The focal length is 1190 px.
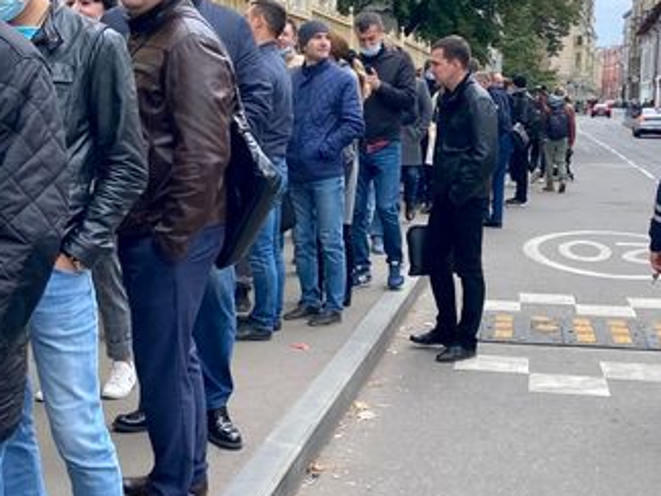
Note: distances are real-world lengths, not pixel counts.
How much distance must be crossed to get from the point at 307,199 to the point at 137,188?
4.52 meters

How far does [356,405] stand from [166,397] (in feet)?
8.76

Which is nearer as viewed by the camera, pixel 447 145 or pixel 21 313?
pixel 21 313

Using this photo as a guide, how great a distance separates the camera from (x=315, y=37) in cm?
781

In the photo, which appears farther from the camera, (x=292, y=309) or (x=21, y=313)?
(x=292, y=309)

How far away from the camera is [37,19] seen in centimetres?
344

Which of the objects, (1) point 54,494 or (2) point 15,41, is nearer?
(2) point 15,41

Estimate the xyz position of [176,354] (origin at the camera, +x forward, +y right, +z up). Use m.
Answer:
(3.83, -0.49, -0.34)

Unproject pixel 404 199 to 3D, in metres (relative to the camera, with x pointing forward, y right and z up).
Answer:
(13.95, 0.88, 0.57)

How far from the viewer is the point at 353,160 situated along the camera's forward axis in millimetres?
8931

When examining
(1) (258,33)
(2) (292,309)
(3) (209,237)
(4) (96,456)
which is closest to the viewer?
(4) (96,456)

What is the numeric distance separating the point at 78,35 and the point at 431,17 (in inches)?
1109

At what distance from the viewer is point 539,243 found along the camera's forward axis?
1311 cm

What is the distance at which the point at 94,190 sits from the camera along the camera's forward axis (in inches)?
134

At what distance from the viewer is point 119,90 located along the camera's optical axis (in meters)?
3.39

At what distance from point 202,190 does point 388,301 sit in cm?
504

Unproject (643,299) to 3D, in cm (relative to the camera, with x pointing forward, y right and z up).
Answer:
(983, 261, -43)

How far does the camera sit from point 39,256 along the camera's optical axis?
2.45m

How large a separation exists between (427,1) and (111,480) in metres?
28.5

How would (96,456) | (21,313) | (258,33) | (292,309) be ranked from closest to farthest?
(21,313) < (96,456) < (258,33) < (292,309)

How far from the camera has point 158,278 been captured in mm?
3838

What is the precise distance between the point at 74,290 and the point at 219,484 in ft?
5.10

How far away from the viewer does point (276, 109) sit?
6.41 meters
